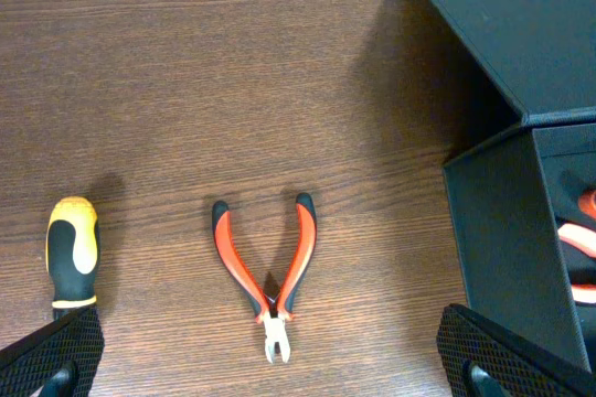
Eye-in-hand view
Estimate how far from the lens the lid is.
208 mm

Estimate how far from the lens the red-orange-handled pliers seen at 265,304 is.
226 mm

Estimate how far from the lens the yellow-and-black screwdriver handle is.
211 mm

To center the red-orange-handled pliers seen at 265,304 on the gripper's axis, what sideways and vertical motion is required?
left 4 mm and down 87 mm

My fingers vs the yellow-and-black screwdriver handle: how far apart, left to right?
left 117 mm

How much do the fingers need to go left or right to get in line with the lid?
right 160 mm

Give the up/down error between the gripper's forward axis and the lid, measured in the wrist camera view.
up 62 mm

